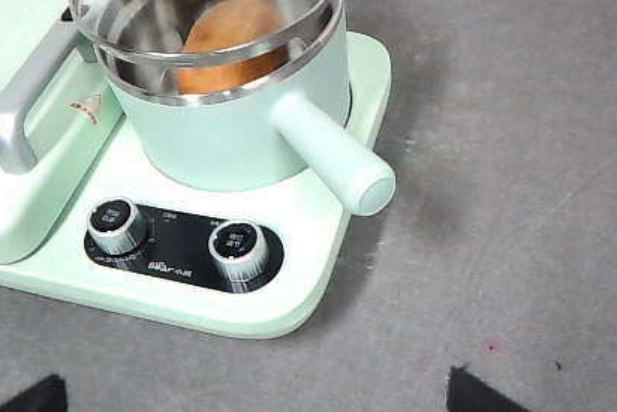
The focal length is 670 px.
Q1. Moving from the orange-brown potato at (241, 18) to the lid at (135, 14), does the horizontal pixel coordinate increase?
A1. no

Q2. Shifting my gaze from the lid at (135, 14) to the orange-brown potato at (241, 18) in this shot, do my eyes move left or right?
A2. right

